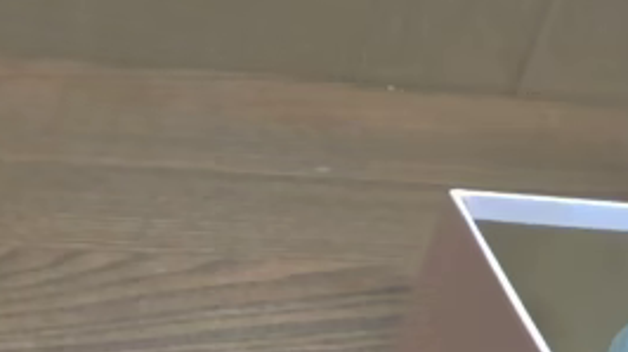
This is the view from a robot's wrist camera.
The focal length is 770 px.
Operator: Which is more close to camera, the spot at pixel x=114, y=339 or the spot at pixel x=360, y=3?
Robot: the spot at pixel x=114, y=339
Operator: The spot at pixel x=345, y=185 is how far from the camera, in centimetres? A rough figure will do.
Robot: approximately 51 centimetres
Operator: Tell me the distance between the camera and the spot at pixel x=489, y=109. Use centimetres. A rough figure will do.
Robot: approximately 66 centimetres
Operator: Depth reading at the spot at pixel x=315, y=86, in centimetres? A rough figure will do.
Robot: approximately 64 centimetres
